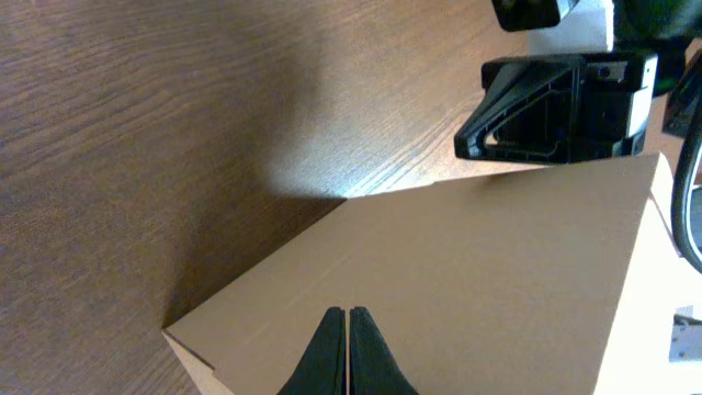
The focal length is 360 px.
please estimate depth for the spot at pixel (642,179)
(in cm)
14 cm.
In this image, which is closer: the spot at pixel (218,374) or the spot at pixel (81,138)?
The spot at pixel (218,374).
How far off is the spot at pixel (161,363) from whoever took this picture (cm)?
23 cm.
How far is the spot at pixel (58,219) from me, looking through this camera (cm)?
20 cm.
The spot at pixel (249,130) or the spot at pixel (527,201): which one is nearer the camera?
The spot at pixel (527,201).
How far is the spot at pixel (161,363) from the spot at pixel (249,130) (cm)?
18 cm.
